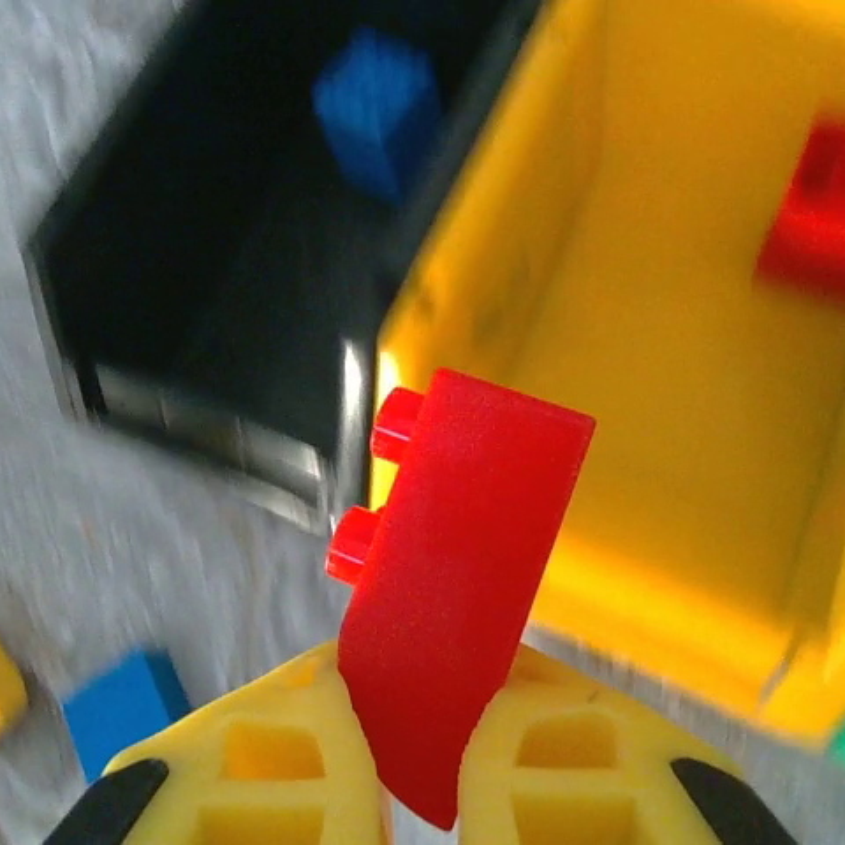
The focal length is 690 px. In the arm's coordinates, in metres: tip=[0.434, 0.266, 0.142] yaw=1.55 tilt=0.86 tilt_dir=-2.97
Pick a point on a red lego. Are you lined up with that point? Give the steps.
Red lego: at (458, 564)
Going straight down, the gripper lands at: (418, 683)
Offset right in the image ≈ 0.009 m
Offset up in the image ≈ 0.012 m
Image right, in the arm's axes = (cos(yaw), sin(yaw)) = (cos(1.55), sin(1.55)) = (0.021, 1.000)
Image up, in the arm's axes = (-sin(yaw), cos(yaw)) = (-1.000, 0.021)
Move = offset right × image right + offset up × image up = 0.009 × (0.021, 1.000) + 0.012 × (-1.000, 0.021) = (-0.012, 0.009) m
New position = tip + move = (0.434, 0.266) + (-0.012, 0.009) = (0.422, 0.275) m
Distance to move = √((-0.012)² + 0.009²) = 0.015 m
Lined up (within 0.02 m)? 0.015 < 0.02, so yes
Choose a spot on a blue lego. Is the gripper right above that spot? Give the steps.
Blue lego: at (379, 110)
Going straight down, the gripper lands at: (418, 683)
Offset right in the image ≈ -0.026 m
Offset up in the image ≈ 0.189 m
Image right, in the arm's axes = (cos(yaw), sin(yaw)) = (cos(1.55), sin(1.55)) = (0.021, 1.000)
Image up, in the arm's axes = (-sin(yaw), cos(yaw)) = (-1.000, 0.021)
Move = offset right × image right + offset up × image up = -0.026 × (0.021, 1.000) + 0.189 × (-1.000, 0.021) = (-0.190, -0.022) m
New position = tip + move = (0.434, 0.266) + (-0.190, -0.022) = (0.244, 0.244) m
Distance to move = √((-0.190)² + (-0.022)²) = 0.191 m
Lined up (within 0.02 m)? 0.191 ≥ 0.02, so no
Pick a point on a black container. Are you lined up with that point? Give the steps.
Black container: at (198, 282)
Going straight down, the gripper lands at: (418, 683)
Offset right in the image ≈ -0.104 m
Offset up in the image ≈ 0.147 m
Image right, in the arm's axes = (cos(yaw), sin(yaw)) = (cos(1.55), sin(1.55)) = (0.021, 1.000)
Image up, in the arm's axes = (-sin(yaw), cos(yaw)) = (-1.000, 0.021)
Move = offset right × image right + offset up × image up = -0.104 × (0.021, 1.000) + 0.147 × (-1.000, 0.021) = (-0.149, -0.101) m
New position = tip + move = (0.434, 0.266) + (-0.149, -0.101) = (0.285, 0.165) m
Distance to move = √((-0.149)² + (-0.101)²) = 0.180 m
Lined up (within 0.02 m)? 0.180 ≥ 0.02, so no
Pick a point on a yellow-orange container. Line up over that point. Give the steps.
Yellow-orange container: at (673, 370)
Going straight down, the gripper lands at: (418, 683)
Offset right in the image ≈ 0.061 m
Offset up in the image ≈ 0.096 m
Image right, in the arm's axes = (cos(yaw), sin(yaw)) = (cos(1.55), sin(1.55)) = (0.021, 1.000)
Image up, in the arm's axes = (-sin(yaw), cos(yaw)) = (-1.000, 0.021)
Move = offset right × image right + offset up × image up = 0.061 × (0.021, 1.000) + 0.096 × (-1.000, 0.021) = (-0.095, 0.063) m
New position = tip + move = (0.434, 0.266) + (-0.095, 0.063) = (0.339, 0.329) m
Distance to move = √((-0.095)² + 0.063²) = 0.114 m
Already lined up (within 0.02 m)? 0.114 ≥ 0.02, so no
